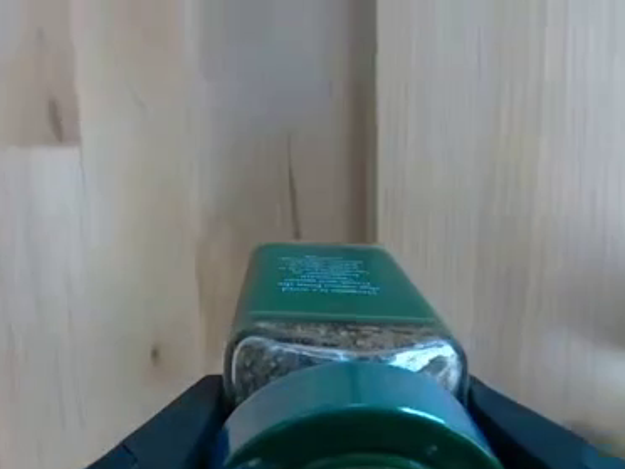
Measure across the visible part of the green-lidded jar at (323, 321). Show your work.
True size ~ 3.5 cm
Edge pixels: (233, 323), (438, 320)
Apparent size = sqrt((438 - 233)**2 + (323 - 320)**2) = 205 px
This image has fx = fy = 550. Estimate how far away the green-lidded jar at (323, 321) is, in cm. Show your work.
Depth = focal length * true size / apparent size = 550 * 3.5 / 205 = 9.4 cm
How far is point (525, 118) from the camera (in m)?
0.213
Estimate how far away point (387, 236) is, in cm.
21.0
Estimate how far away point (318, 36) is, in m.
0.238
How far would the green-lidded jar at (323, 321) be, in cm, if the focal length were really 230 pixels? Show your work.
Depth = focal length * true size / apparent size = 230 * 3.5 / 205 = 3.9 cm
